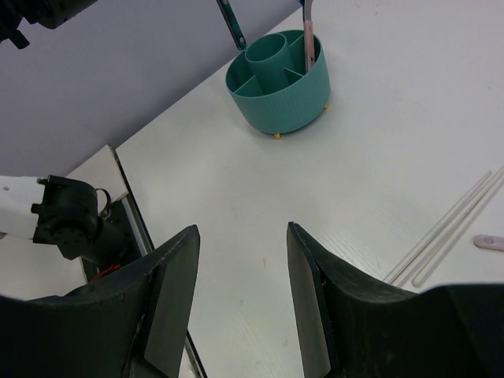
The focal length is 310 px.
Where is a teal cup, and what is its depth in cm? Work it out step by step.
Location: (279, 96)
Edge pixels: (267, 35), (289, 132)
Size in the image = √((289 − 267)² + (132 − 35)²) = 99 px
Physical size ≈ 13.7 cm
Depth = focal length × physical size ÷ size in the image = 310 × 13.7 ÷ 99 = 42.9 cm
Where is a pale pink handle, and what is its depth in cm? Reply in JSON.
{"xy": [309, 24], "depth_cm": 43.7}
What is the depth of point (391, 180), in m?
0.378
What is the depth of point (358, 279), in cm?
8.1
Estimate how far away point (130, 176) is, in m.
0.581
